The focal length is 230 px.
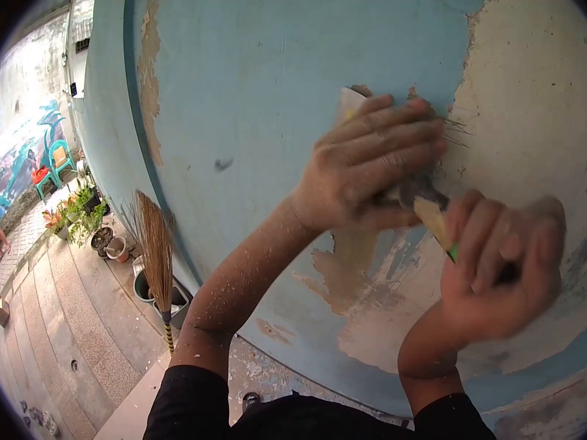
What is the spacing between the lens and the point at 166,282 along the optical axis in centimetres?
85.8

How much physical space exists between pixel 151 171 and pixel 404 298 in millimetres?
711

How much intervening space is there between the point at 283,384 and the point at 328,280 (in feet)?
4.150

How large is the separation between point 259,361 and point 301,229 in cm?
145.4

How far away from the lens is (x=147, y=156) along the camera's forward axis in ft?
1.769

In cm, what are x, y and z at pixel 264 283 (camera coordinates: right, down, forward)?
(-3.5, 7.5, 25.8)

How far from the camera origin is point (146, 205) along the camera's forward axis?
729 mm

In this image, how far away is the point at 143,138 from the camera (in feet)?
1.655

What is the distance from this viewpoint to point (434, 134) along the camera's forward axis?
0.137 metres

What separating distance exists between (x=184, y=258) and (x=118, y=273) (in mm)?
1432

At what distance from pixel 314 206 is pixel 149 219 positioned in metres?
0.795

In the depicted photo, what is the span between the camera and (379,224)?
0.600 feet

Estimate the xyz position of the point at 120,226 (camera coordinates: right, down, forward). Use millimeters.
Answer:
(-2088, 72, 2127)

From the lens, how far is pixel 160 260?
79.2 cm

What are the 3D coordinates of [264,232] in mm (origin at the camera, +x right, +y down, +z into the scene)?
(-31, 14, 246)

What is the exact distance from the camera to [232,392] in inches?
44.76

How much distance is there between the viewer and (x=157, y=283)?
0.855m

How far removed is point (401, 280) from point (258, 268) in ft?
0.669
